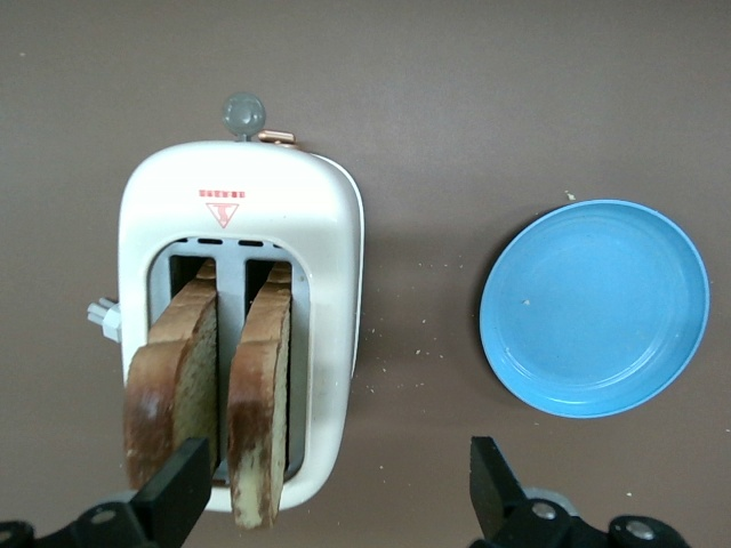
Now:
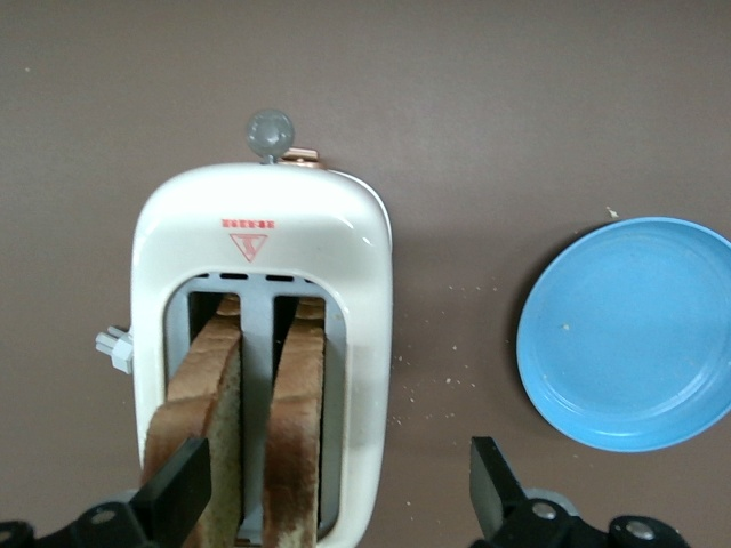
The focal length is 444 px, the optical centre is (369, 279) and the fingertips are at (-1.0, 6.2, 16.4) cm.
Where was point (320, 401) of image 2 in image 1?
[286, 352]
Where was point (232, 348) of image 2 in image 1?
[207, 304]
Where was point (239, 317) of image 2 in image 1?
[215, 279]
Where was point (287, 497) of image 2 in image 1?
[248, 420]
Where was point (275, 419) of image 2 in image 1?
[239, 356]
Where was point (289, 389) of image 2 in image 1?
[254, 334]
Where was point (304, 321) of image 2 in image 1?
[274, 284]
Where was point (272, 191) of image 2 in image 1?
[244, 165]
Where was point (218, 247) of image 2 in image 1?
[196, 214]
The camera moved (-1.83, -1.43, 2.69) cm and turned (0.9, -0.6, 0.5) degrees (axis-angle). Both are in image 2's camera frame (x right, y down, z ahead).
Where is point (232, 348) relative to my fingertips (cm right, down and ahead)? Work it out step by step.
Match in image 1: (207, 304)
Lens distortion: small
With the camera's turn undone = (207, 304) rotated by (-0.9, 0.6, -0.5) degrees = (212, 312)
Shift in y = 312 - 348 = -36 px
Pixels from centre = 312 - 279 = 33 px
Depth = (focal length · move down - pixels from centre · move ahead) / shift = (444 · (-1.43) - 33 · 2.69) / (-36) = (-634.92 - 88.77) / (-36) = -723.69 / (-36) = 20.1 cm
Right of the camera = (x - centre x) · depth / focal length = (232 - 369) · 20.1 / 444 = -6.2 cm
Down from the camera = (y - centre y) · depth / focal length = (348 - 279) · 20.1 / 444 = 3.1 cm
Offset = (right, down, depth) - fingertips = (-6.2, 3.1, 20.1) - (-1.0, 6.2, 16.4) = (-5.2, -3.1, 3.7) cm
Between the fingers? no
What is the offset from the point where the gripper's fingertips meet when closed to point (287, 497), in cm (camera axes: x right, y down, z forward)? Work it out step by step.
Match in image 1: (248, 420)
Lens distortion: small
With the camera's turn undone = (248, 420) rotated by (-0.9, 0.6, -0.5) degrees = (254, 428)
Shift in y = 428 - 497 = -69 px
Pixels from centre = 428 - 279 = 149 px
Depth = (focal length · move down - pixels from centre · move ahead) / shift = (444 · (-1.43) - 149 · 2.69) / (-69) = (-634.92 - 400.81) / (-69) = -1035.73 / (-69) = 15.0 cm
Right of the camera = (x - centre x) · depth / focal length = (287 - 369) · 15.0 / 444 = -2.8 cm
Down from the camera = (y - centre y) · depth / focal length = (497 - 279) · 15.0 / 444 = 7.4 cm
Offset = (right, down, depth) - fingertips = (-2.8, 7.4, 15.0) - (-1.0, 6.2, 16.4) = (-1.8, 1.2, -1.4) cm
Between the fingers? maybe
